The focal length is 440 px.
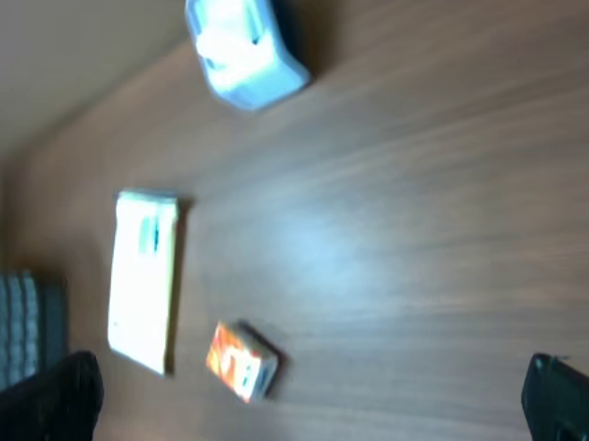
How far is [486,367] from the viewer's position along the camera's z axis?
32.5 centimetres

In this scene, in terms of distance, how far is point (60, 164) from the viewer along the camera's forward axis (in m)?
0.82

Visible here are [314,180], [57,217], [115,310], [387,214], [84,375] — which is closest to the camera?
[84,375]

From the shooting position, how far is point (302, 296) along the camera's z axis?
441 millimetres

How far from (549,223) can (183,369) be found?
439mm

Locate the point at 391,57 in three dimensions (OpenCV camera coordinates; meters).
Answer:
(0.090, -0.150, 0.398)

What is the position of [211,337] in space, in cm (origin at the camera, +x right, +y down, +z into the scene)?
(-9.6, 13.7, 52.1)

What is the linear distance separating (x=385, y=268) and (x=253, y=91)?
229 mm

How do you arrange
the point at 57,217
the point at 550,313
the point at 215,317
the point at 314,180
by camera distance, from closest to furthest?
the point at 550,313, the point at 314,180, the point at 215,317, the point at 57,217

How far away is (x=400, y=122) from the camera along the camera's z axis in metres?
0.39

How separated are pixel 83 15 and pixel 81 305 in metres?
0.44

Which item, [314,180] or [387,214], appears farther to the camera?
[314,180]

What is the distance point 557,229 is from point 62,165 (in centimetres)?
79.9

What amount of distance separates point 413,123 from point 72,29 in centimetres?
47.0

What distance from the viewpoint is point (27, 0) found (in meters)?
0.52

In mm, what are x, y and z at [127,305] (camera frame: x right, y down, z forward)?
(-222, 113, 598)

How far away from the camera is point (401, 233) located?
14.90 inches

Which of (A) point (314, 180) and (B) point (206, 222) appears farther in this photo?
(B) point (206, 222)

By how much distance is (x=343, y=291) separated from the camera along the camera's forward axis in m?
0.41

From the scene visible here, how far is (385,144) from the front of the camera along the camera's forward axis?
1.297ft

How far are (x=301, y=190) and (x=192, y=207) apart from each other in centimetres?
17.6

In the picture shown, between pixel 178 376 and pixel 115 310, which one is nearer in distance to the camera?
pixel 178 376

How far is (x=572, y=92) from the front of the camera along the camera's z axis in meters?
0.30
